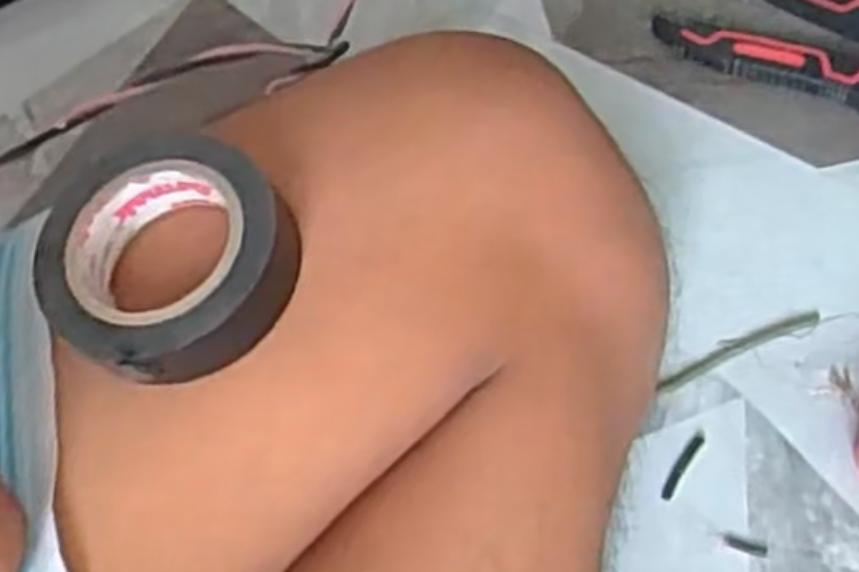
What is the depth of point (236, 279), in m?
0.263
